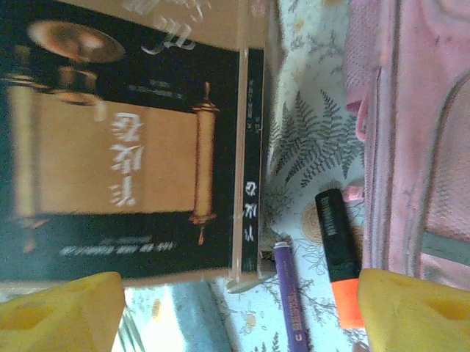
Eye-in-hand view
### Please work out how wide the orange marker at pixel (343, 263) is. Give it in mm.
23 mm

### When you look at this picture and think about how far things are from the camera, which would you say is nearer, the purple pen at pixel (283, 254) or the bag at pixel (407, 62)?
The bag

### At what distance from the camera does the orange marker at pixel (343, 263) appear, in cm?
21.5 cm

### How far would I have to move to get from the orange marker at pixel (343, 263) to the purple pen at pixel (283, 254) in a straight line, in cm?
6.3 cm

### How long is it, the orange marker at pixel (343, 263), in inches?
4.1 in

